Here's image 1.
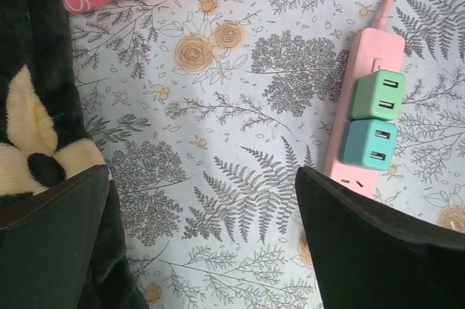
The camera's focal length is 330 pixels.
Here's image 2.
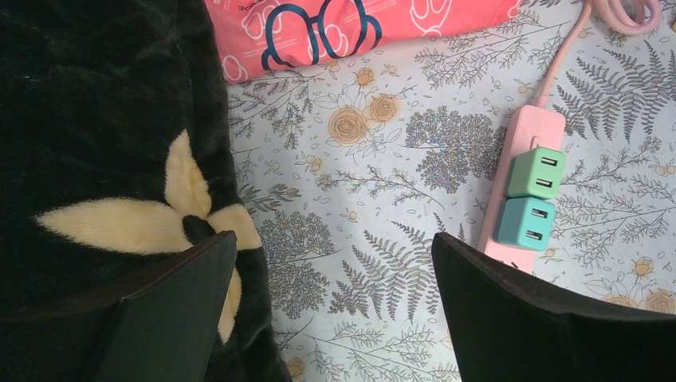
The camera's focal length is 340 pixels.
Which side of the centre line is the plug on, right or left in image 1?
right
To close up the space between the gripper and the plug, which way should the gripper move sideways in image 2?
right
